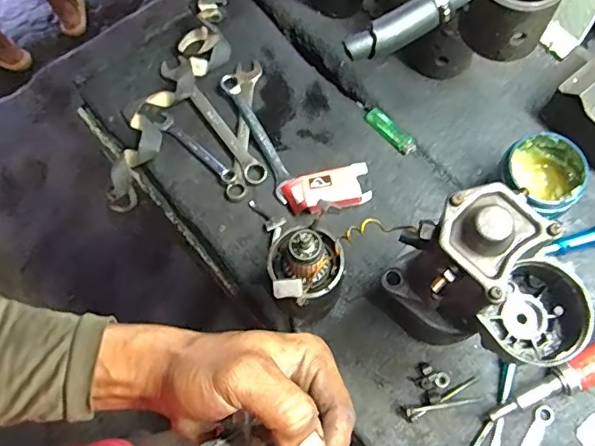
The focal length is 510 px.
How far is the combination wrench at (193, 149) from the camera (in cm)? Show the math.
Edges: (156, 115), (233, 181)
Physical span across the line of sight ~ 13.1 cm
Span in pixels = sqrt((233 - 156)**2 + (181 - 115)**2) = 101 px
Depth = focal length * physical span / span in pixels = 510 * 13.1 / 101 = 66.1 cm
